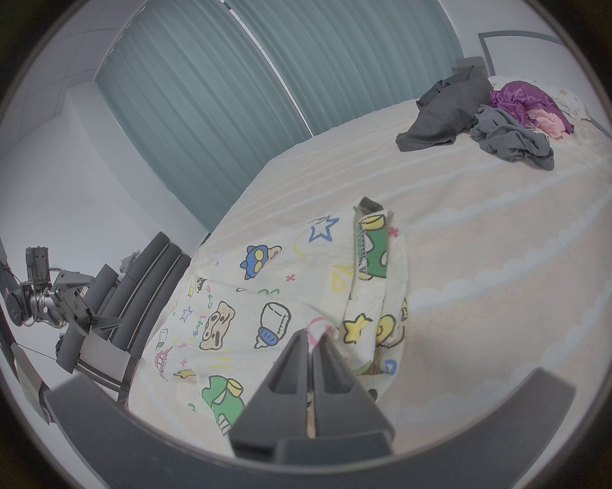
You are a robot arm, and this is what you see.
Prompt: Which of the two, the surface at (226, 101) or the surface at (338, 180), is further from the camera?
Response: The surface at (226, 101)

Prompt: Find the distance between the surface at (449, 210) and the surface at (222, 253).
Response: 0.416m

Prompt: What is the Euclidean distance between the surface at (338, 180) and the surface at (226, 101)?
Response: 1.490m

